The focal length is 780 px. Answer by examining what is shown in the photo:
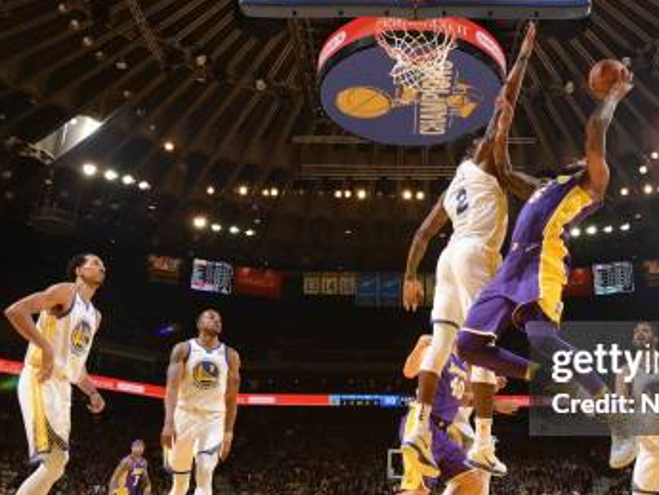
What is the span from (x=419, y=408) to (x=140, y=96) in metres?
13.8

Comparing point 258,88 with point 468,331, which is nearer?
point 468,331

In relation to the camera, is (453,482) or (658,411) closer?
(453,482)

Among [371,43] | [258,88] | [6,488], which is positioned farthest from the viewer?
[6,488]

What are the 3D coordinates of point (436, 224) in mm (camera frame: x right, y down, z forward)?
(709, -152, 5112)

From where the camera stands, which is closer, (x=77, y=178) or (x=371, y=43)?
(x=371, y=43)

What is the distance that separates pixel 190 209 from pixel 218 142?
16.3 feet

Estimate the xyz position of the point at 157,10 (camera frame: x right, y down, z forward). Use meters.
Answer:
(-2.95, -4.11, 14.00)

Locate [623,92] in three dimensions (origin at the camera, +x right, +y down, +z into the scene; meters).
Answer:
(1.57, -0.83, 4.02)

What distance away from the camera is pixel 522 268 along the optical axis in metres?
4.00

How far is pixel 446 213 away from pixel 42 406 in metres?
3.10

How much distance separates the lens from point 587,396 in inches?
159

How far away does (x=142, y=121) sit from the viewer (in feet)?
59.7

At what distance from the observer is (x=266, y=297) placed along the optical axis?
97.0 ft

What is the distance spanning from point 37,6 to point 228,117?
5.01 m

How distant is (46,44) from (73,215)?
698cm

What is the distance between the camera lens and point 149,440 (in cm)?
2866

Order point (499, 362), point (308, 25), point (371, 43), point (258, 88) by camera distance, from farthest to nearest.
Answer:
point (258, 88) → point (308, 25) → point (371, 43) → point (499, 362)

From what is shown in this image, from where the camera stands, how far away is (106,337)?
27892mm

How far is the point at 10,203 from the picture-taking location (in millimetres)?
21425

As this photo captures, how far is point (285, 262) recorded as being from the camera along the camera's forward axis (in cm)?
2924

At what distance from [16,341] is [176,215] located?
674cm

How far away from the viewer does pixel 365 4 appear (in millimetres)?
6588
